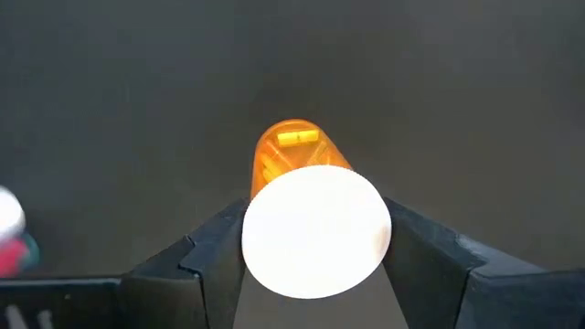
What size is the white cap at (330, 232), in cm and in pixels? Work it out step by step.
Real size: about 4.3 cm
Endpoints: (242, 232), (390, 232)
Size in pixels = 390 - 242 = 148 px
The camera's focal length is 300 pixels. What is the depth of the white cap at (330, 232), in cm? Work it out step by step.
Distance from the camera = focal length * real size / size in pixels = 300 * 4.3 / 148 = 8.7 cm
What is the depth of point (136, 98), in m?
0.185
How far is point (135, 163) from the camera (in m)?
0.195
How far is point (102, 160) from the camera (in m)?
0.196
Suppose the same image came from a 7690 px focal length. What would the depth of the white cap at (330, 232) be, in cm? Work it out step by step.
Distance from the camera = focal length * real size / size in pixels = 7690 * 4.3 / 148 = 223.4 cm
